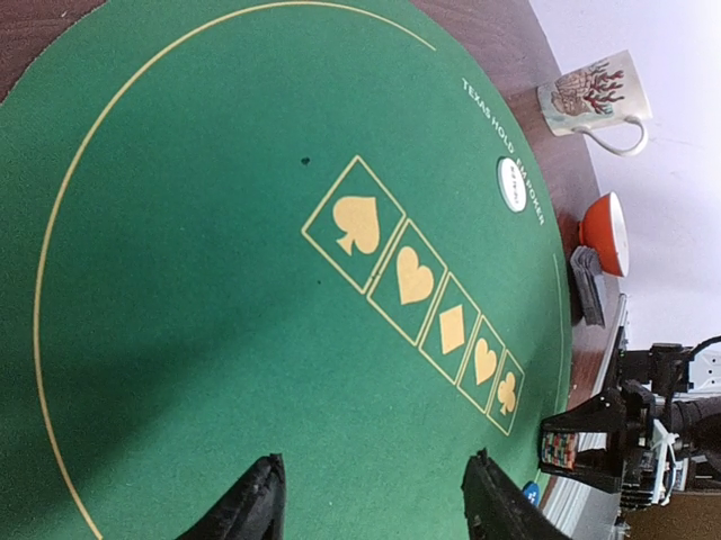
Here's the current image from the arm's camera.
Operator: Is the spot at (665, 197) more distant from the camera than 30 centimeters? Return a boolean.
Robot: true
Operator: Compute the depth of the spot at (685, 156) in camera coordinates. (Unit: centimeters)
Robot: Approximately 51.6 centimeters.
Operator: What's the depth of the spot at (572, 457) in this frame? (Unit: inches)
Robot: Maybe 11.2 inches.
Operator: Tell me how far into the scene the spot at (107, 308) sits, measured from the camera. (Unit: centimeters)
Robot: It's 9.9 centimeters away.
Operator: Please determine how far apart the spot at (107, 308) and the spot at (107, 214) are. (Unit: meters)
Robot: ~0.030 meters
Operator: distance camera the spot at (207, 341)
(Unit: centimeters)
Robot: Around 12.3 centimeters.
